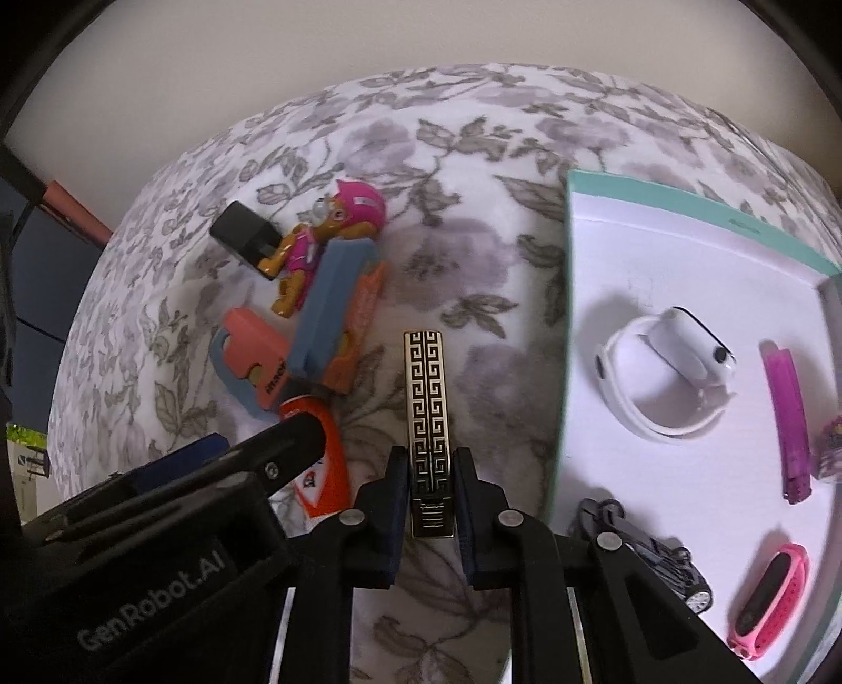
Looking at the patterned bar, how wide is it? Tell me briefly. The breadth of the patterned bar is about 1.4 cm.
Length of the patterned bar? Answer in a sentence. The maximum extent of the patterned bar is roughly 8.0 cm.
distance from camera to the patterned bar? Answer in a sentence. The z-distance from the camera to the patterned bar is 11.0 cm.
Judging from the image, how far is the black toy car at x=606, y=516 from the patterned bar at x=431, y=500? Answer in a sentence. The vector from the black toy car at x=606, y=516 to the patterned bar at x=431, y=500 has a length of 6.4 cm.
